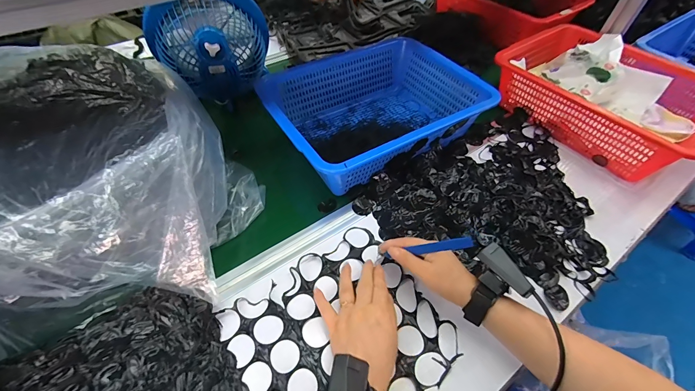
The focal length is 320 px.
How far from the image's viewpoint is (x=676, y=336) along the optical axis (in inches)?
43.31

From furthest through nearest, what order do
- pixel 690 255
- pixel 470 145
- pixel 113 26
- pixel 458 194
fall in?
pixel 690 255 → pixel 113 26 → pixel 470 145 → pixel 458 194

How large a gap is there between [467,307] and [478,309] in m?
0.014

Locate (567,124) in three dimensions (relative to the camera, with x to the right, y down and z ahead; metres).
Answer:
(0.433, -0.140, 0.624)

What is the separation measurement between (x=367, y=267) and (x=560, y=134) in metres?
0.510

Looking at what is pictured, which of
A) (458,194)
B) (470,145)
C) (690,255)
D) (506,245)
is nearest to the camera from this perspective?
(506,245)

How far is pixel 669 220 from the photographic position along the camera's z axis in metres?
1.293

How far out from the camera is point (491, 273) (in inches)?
14.90

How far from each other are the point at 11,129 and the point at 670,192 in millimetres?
984

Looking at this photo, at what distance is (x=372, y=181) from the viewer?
575 mm

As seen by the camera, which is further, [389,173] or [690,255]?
[690,255]

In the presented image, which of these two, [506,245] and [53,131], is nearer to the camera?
[53,131]

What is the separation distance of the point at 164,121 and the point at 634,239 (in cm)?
73.0

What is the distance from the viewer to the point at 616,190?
0.594 meters

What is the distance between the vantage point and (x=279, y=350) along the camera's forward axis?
406 mm

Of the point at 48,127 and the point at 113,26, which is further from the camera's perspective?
the point at 113,26

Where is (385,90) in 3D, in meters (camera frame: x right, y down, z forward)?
(0.091, -0.253, 0.763)

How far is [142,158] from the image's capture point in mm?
352

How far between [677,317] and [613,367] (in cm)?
125.8

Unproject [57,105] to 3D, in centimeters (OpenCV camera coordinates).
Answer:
(-34.4, -10.7, 37.6)

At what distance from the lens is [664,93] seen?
66.6 centimetres

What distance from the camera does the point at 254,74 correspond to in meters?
0.676

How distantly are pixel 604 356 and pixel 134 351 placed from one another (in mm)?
531
